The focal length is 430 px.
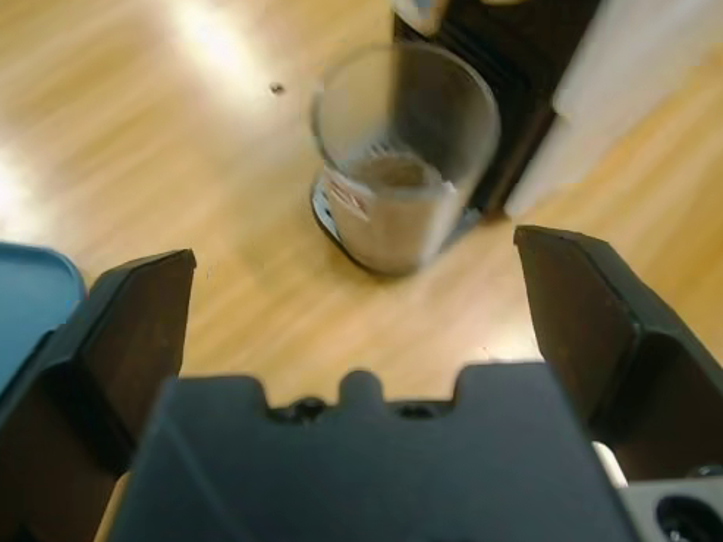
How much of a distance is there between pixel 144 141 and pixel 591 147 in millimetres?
283

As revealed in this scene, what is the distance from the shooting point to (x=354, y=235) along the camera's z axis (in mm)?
206

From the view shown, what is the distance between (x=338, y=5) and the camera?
34.1cm

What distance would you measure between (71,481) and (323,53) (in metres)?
0.32

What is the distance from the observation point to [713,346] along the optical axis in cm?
24.7

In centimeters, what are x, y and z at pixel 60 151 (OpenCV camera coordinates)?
(-20.2, -8.0, 29.2)

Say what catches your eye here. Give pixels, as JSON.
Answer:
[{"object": "glass", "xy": [405, 151]}]

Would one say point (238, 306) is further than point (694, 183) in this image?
No

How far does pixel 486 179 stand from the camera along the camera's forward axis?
0.23m

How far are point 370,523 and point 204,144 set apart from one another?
0.30 m

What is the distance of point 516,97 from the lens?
0.18 metres

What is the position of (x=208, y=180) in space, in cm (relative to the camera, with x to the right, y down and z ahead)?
(-9.9, -5.9, 28.4)

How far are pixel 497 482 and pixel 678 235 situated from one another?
0.29m

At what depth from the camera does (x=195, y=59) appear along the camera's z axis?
0.32 metres

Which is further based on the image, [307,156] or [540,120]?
[307,156]

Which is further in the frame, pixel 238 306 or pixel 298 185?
pixel 298 185

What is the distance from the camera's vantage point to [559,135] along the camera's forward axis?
0.636 ft

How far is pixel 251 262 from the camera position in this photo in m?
0.26
